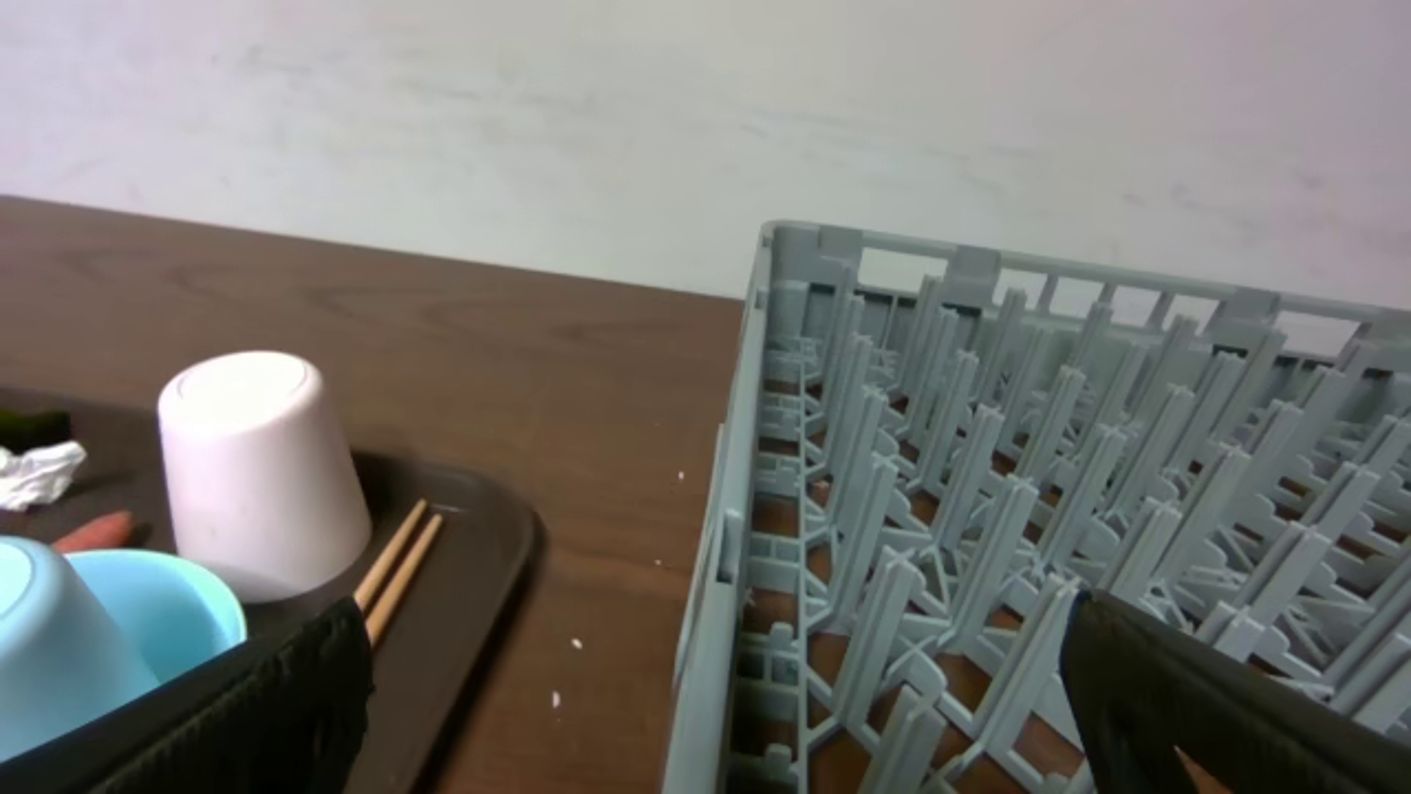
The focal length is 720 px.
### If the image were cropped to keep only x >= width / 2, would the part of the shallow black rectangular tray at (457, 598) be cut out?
yes

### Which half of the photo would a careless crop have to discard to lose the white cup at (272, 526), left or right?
left

